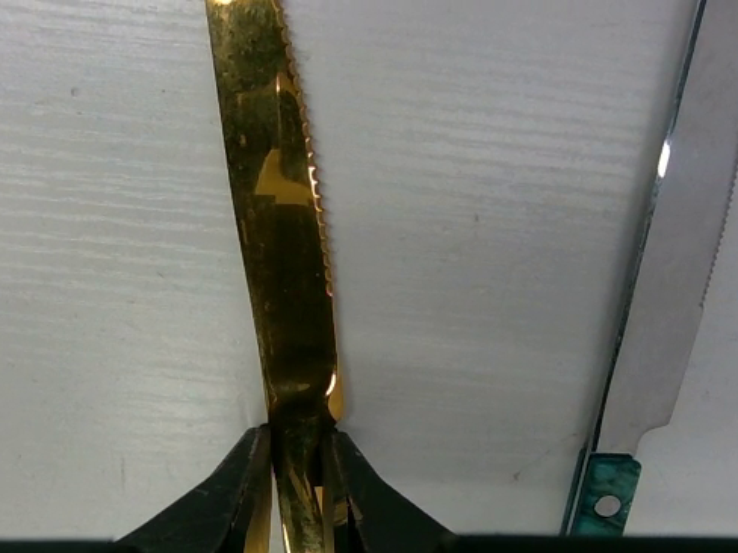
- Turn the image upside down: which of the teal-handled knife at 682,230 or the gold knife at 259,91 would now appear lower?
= the gold knife
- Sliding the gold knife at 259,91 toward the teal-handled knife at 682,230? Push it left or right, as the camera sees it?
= right
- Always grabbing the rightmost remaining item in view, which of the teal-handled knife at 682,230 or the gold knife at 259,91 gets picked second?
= the gold knife
